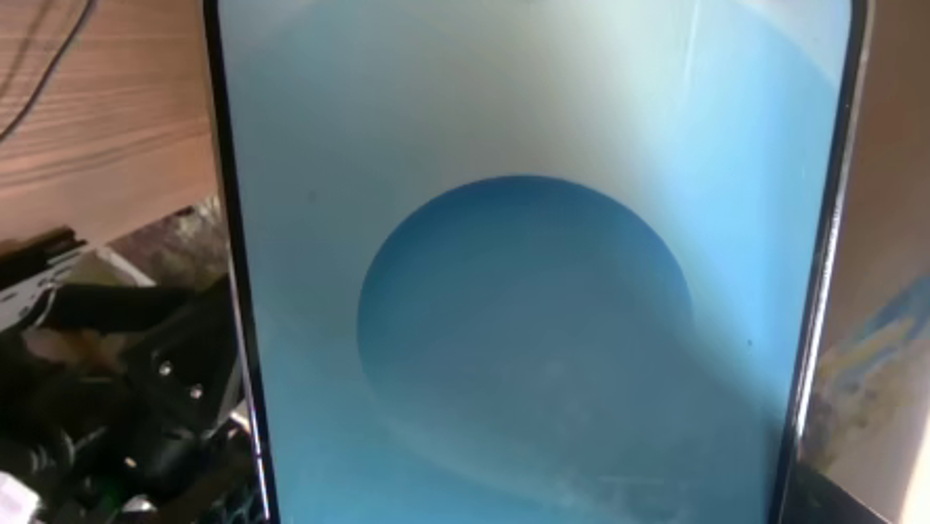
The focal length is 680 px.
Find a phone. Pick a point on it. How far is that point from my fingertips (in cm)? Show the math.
Where the fingertips would meet: at (524, 489), depth ≈ 9.5 cm
Phone: at (533, 103), depth ≈ 7.4 cm
Forward = object depth - fingertip depth = 7.4 - 9.5 = -2.1 cm
Right of the fingertips ≈ 0.1 cm
Down from the fingertips ≈ -4.9 cm
Straight-line distance = √(forward² + right² + down²) = √((-2.1)² + 0.1² + (-4.9)²) = 5.3 cm
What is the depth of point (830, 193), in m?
0.075
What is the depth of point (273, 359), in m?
0.083
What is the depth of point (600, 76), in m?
0.073
